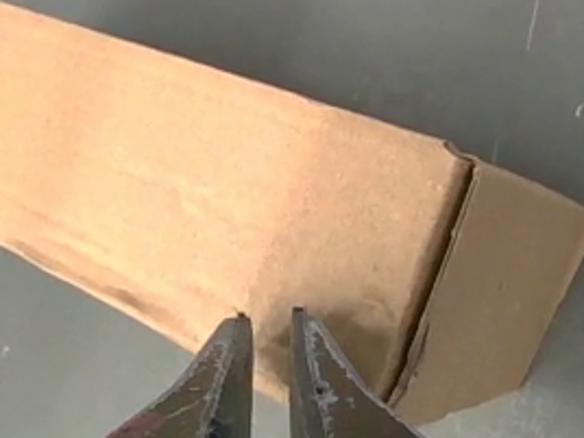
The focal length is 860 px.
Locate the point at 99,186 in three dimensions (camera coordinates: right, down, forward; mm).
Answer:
(-39, -7, 175)

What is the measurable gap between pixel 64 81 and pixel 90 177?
0.023m

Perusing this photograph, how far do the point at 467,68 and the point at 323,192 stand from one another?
0.330ft

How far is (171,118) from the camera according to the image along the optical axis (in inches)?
6.56

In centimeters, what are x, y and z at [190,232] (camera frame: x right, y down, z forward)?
(-1.9, 0.2, 16.3)

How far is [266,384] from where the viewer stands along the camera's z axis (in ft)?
0.504

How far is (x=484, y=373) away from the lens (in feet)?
0.609

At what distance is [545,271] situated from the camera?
0.196 meters

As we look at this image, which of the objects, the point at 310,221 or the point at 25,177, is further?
the point at 25,177

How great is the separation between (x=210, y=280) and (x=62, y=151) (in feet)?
0.153

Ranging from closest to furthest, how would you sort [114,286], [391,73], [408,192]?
[408,192] → [114,286] → [391,73]

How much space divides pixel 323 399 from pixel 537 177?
0.443 feet

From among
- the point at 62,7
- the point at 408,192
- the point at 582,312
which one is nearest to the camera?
the point at 408,192

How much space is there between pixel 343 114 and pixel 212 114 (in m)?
0.027

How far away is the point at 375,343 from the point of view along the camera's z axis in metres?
0.143

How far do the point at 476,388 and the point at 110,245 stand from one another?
84 mm

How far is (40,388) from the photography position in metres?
0.309

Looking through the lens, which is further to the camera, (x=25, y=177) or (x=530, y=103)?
(x=530, y=103)

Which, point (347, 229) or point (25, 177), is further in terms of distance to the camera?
point (25, 177)

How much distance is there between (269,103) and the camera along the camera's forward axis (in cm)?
15.6

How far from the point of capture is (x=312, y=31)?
0.258 m

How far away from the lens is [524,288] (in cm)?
18.6

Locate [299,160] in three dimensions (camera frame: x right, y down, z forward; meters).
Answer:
(0.001, -0.010, 0.152)
